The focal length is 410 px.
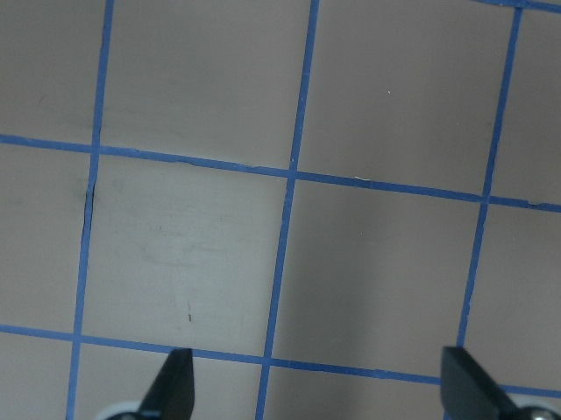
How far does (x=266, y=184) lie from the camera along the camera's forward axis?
49.8 cm

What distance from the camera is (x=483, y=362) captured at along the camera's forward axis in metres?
0.518

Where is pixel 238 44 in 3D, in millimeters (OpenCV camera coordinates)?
(-54, -198, 485)

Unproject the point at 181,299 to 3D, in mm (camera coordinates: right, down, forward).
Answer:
(-130, 114, 508)

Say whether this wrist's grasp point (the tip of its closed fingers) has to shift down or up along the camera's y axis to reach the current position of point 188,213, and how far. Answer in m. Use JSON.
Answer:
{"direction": "up", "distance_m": 0.053}

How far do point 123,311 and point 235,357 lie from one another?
0.152 m

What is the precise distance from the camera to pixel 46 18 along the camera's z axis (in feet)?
1.574

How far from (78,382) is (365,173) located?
0.450 metres

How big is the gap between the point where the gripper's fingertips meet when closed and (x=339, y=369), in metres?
0.390

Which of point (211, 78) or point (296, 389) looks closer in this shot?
point (211, 78)

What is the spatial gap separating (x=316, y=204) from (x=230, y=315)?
0.580 feet

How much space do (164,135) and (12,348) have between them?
33.3 cm

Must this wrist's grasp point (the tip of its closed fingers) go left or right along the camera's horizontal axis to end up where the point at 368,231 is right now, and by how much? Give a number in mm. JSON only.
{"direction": "right", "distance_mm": 93}

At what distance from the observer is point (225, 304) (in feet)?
1.671

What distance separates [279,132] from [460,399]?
40.0cm

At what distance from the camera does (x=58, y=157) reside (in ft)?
1.616

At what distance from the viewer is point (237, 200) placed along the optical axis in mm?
499

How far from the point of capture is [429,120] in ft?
1.621

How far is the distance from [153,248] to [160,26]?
0.267 m

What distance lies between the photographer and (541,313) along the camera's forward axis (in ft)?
1.686

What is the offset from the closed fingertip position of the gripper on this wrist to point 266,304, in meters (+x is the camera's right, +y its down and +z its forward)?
(-0.034, 0.062, 0.349)

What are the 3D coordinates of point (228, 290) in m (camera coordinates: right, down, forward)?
(-0.070, 0.103, 0.508)

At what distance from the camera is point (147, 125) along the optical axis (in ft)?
1.610
